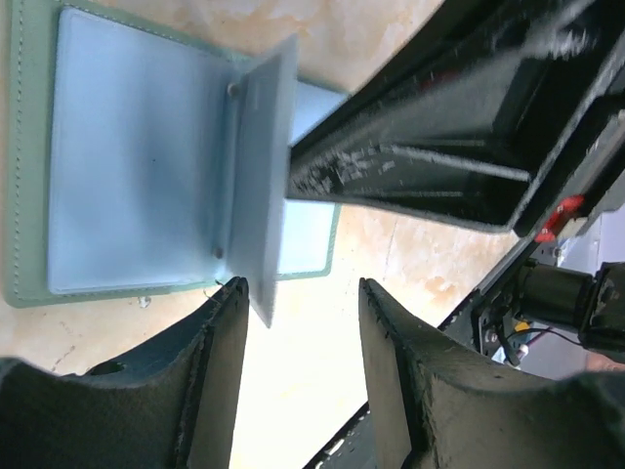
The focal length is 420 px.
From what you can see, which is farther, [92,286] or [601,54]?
[92,286]

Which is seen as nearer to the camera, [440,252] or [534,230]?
[534,230]

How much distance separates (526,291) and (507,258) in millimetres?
39

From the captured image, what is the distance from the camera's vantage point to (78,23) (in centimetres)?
14.0

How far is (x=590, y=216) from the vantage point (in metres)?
0.132

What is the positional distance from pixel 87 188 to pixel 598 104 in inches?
6.41

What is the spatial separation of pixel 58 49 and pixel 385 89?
0.108m

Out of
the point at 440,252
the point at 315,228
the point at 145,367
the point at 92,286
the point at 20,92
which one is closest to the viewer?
the point at 145,367

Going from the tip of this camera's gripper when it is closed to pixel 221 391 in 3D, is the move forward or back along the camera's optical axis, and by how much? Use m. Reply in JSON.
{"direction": "back", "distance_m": 0.053}

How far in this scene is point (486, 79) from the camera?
11.6 cm

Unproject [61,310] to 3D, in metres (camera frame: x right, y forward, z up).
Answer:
(-0.093, 0.153, -0.028)

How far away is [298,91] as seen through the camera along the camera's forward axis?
0.209 meters

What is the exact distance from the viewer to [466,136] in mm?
134

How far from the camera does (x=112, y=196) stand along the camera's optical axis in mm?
158

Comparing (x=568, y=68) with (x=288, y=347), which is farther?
(x=288, y=347)

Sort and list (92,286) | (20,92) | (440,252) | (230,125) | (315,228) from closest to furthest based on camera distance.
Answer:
(20,92) → (92,286) → (230,125) → (315,228) → (440,252)

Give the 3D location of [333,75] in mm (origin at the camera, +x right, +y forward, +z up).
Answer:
(11, 225, 85)

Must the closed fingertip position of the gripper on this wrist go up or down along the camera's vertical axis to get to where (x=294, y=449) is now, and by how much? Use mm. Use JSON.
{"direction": "down", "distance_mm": 115}

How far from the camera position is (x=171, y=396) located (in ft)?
0.204

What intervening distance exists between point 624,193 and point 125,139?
0.169m

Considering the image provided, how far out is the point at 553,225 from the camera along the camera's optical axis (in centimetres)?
13.7

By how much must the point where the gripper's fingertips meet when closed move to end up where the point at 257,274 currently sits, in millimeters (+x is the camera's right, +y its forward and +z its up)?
(-17, 9, 4)

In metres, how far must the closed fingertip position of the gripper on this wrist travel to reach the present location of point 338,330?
0.129

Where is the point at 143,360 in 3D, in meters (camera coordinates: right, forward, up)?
(-0.031, 0.076, -0.023)

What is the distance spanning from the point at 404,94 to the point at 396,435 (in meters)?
0.089

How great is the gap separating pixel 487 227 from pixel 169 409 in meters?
0.120

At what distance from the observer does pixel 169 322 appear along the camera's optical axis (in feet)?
0.607
